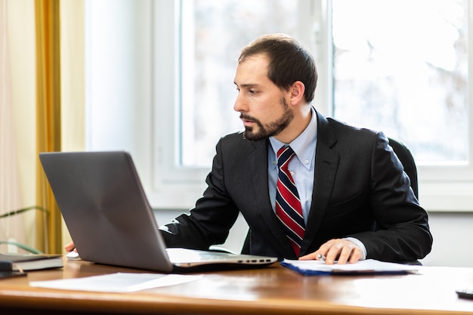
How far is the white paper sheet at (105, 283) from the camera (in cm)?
249.6
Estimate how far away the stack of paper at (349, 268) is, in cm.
267.2
